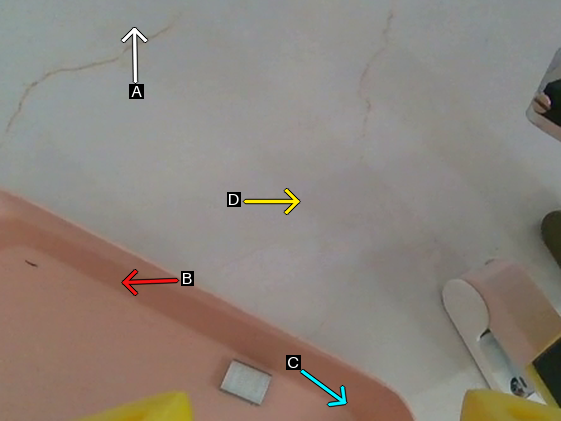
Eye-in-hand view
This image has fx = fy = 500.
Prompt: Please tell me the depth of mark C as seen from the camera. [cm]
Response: 19.2 cm

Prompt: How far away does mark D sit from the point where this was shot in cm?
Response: 23.0 cm

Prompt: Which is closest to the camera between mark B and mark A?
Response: mark B

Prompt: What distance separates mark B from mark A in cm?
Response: 13.1 cm

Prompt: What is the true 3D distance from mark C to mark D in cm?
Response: 9.0 cm

